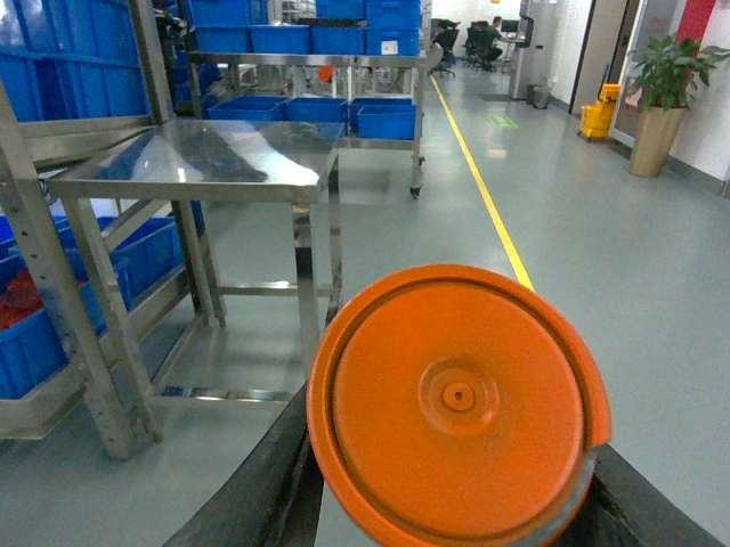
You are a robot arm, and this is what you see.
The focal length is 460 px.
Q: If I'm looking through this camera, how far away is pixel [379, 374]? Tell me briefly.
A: Approximately 7 cm.
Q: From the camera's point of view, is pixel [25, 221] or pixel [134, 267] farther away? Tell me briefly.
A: Pixel [134, 267] sits farther back.
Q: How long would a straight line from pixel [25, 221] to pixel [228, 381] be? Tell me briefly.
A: Roughly 83 cm.
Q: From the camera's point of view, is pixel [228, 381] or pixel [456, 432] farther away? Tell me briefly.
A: Pixel [228, 381].
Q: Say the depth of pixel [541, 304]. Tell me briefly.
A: Maybe 7 cm.
